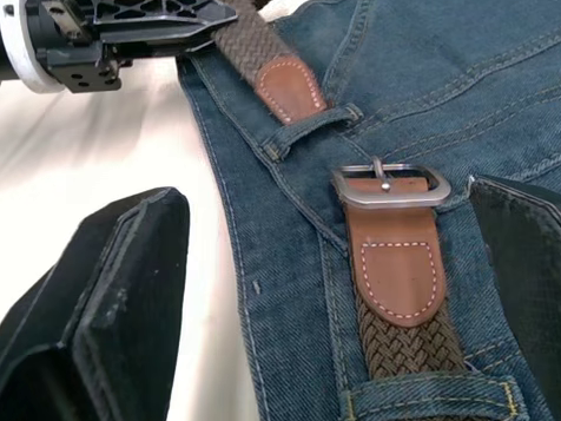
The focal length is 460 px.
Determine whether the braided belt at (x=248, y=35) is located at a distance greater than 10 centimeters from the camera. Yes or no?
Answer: Yes
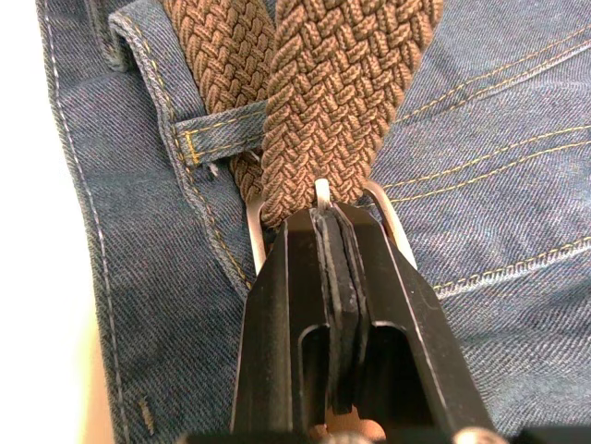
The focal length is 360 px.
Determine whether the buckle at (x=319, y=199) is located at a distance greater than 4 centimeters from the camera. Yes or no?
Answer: Yes
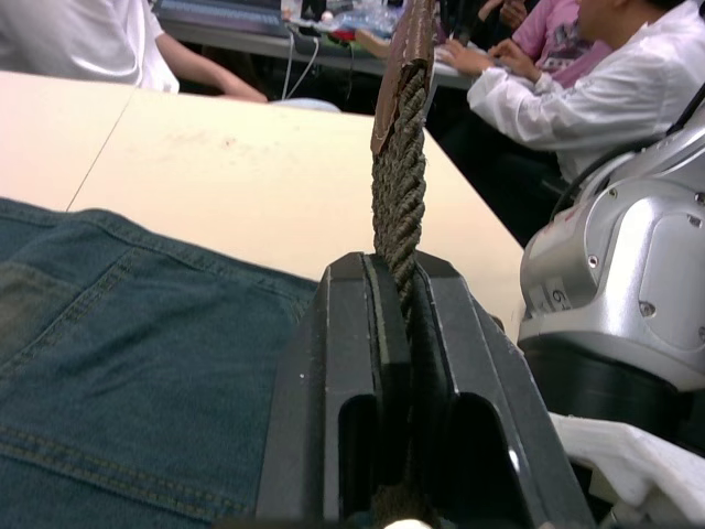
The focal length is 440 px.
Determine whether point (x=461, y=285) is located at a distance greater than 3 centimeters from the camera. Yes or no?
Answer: Yes
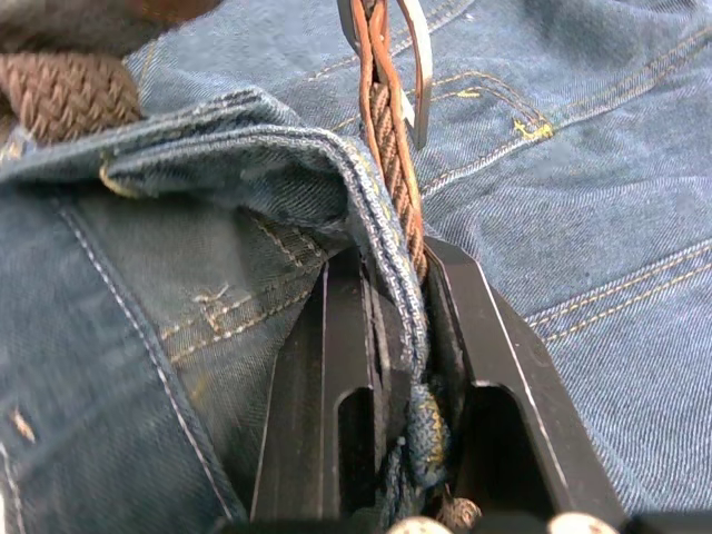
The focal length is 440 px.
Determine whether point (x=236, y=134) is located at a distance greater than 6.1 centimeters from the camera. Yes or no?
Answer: Yes
